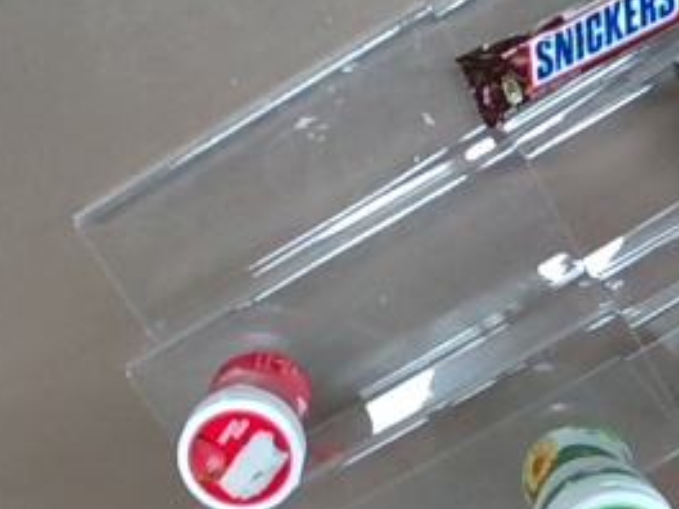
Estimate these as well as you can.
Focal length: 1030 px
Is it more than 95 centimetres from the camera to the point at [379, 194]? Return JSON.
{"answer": false}

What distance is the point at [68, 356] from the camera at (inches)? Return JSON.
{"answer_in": 23.6}

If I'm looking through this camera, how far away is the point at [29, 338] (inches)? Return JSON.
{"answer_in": 23.6}

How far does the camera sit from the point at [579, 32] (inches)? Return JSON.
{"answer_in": 18.9}

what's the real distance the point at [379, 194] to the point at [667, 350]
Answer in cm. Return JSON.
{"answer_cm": 18.4}

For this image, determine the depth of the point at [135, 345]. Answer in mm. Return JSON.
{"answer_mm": 596}

